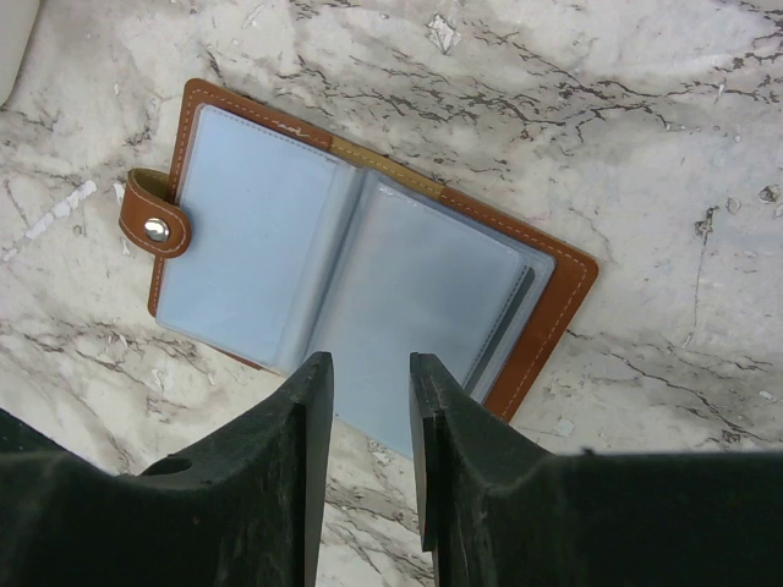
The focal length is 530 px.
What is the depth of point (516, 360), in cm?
18.6
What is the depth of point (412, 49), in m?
0.172
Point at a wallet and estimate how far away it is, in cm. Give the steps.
Position in the image: (348, 259)
Edge pixels: (130, 171), (536, 374)
Size in the image = √((536 - 130)² + (374 - 171)²) = 454 px
Real size ≈ 17.1 cm
Distance = focal length × real size / size in the image = 530 × 17.1 / 454 = 20.0 cm
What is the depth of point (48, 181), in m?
0.254
